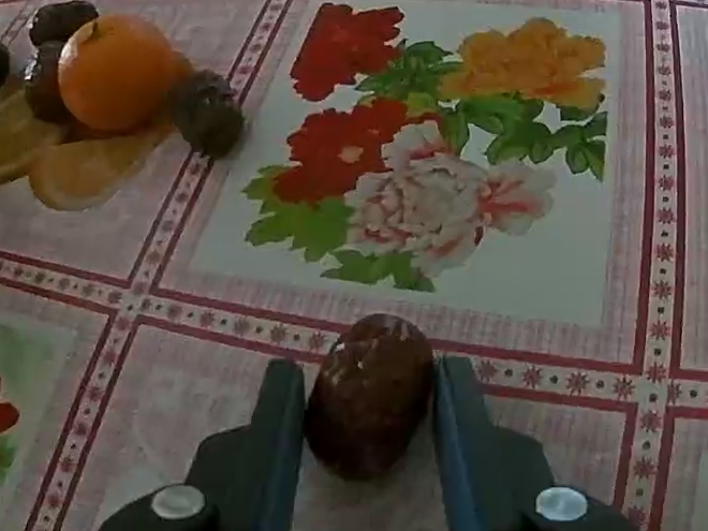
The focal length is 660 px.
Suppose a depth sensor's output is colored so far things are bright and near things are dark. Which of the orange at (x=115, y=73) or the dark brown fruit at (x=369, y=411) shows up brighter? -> the orange
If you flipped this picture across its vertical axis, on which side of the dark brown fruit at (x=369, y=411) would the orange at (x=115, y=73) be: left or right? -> right
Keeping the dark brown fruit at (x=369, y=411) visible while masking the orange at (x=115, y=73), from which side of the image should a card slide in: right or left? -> left
